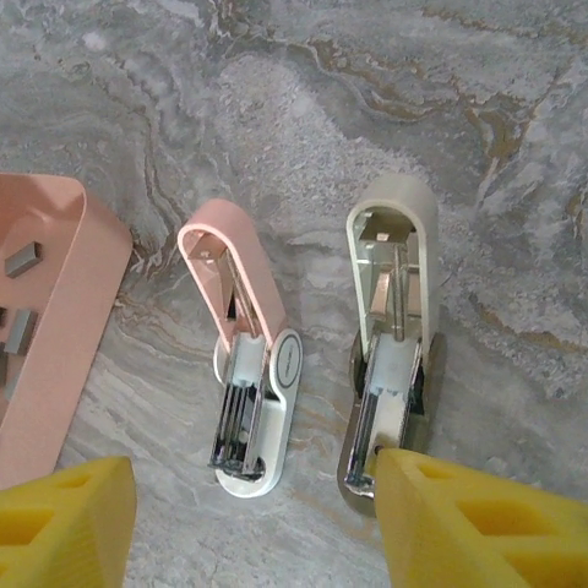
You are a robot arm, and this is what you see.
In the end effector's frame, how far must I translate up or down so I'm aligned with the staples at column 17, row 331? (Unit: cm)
6.4 cm down

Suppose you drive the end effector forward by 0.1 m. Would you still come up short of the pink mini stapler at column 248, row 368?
no

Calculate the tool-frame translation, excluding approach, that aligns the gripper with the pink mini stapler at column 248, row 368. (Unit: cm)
0.1 cm to the left, 3.2 cm down

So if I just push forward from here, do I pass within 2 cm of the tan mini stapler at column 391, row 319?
no

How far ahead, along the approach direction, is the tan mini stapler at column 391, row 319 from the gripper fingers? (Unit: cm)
6.8 cm

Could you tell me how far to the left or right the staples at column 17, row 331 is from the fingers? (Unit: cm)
13.3 cm to the left

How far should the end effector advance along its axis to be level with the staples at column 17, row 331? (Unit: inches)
6.7 in

